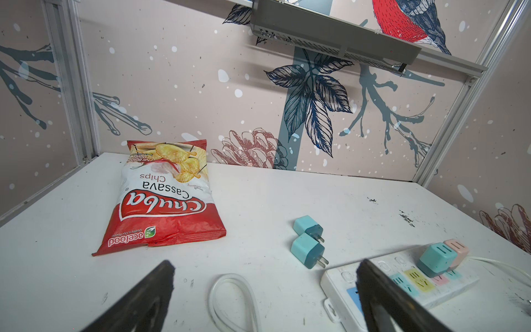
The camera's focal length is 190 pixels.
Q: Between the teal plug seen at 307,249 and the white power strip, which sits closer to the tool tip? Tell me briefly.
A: The nearer one: the teal plug.
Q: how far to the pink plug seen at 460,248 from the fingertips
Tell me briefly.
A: approx 41.3 cm
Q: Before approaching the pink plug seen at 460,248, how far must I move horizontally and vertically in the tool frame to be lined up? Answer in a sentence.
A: To line the gripper up with the pink plug seen at 460,248 in its own frame, it should move 33.7 cm to the right and 17.8 cm down.
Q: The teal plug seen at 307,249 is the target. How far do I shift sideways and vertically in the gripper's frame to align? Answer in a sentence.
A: You'd move 7.5 cm to the right and 17.9 cm down.
